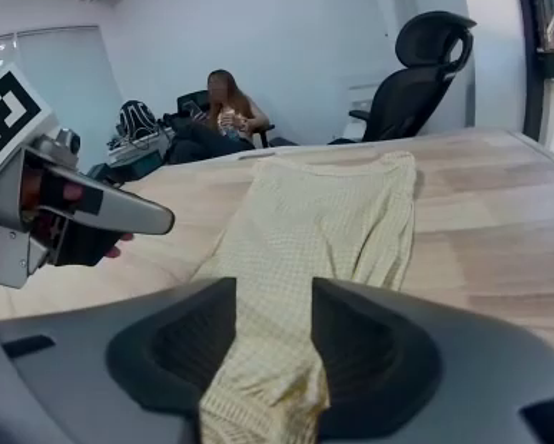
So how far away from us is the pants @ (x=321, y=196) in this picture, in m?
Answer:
0.326 metres
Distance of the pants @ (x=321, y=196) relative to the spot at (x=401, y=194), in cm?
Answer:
11.6 centimetres
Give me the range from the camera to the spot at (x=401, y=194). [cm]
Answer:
27.6 centimetres
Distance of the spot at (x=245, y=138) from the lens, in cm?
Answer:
136.0 centimetres
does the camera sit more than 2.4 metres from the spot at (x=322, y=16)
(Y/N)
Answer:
N
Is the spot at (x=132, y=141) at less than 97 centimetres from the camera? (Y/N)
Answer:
N
